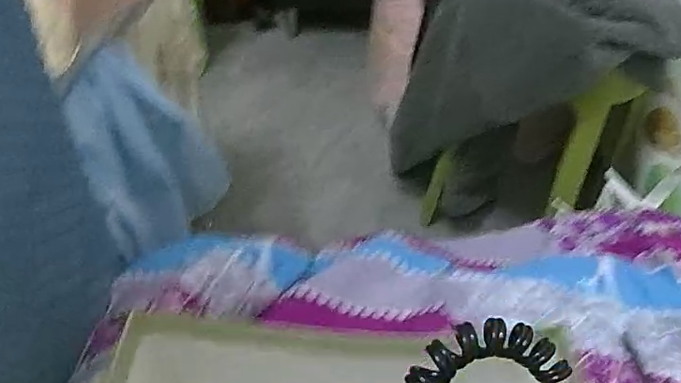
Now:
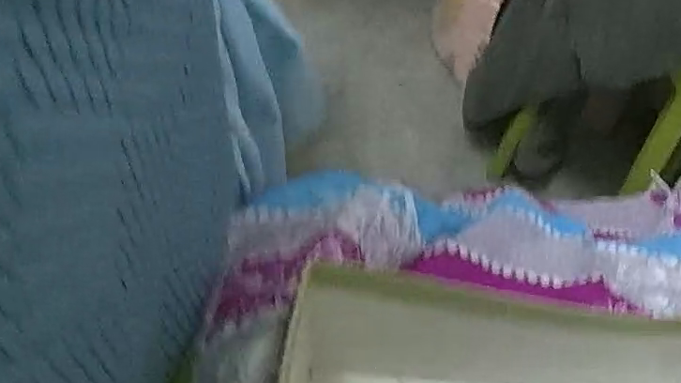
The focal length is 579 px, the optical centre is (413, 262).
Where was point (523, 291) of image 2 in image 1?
[364, 326]
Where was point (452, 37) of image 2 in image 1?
[382, 88]
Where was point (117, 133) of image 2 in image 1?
out of view
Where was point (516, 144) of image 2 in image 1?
[441, 186]
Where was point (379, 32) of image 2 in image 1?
[316, 90]
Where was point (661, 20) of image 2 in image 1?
[550, 50]
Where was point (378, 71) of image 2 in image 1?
[314, 129]
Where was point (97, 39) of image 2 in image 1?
out of view
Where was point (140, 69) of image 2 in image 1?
out of view
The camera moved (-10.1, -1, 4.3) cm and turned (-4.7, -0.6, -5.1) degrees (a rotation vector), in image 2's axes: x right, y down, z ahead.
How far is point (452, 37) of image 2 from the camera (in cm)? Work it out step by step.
Same point in image 1: (382, 88)
Lens distortion: too large to triangulate
Depth ~ 115.7 cm
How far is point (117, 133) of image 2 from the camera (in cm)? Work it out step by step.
Same point in image 1: out of view, so can't triangulate
Depth ~ 16.4 cm
